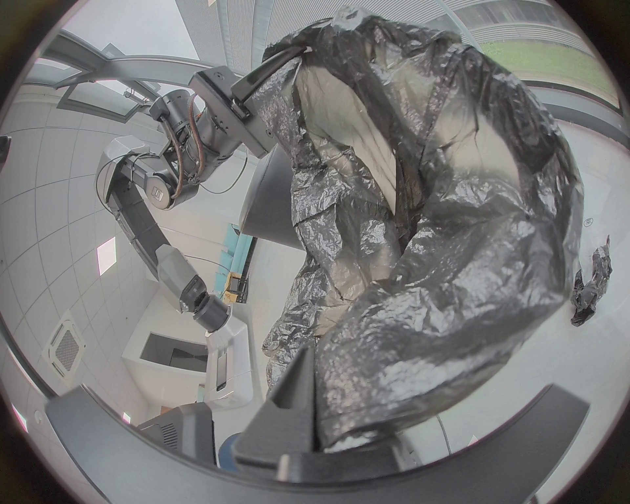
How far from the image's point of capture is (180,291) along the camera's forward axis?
1.074ft

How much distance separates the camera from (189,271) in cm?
36.4

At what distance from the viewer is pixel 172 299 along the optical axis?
32.6 cm
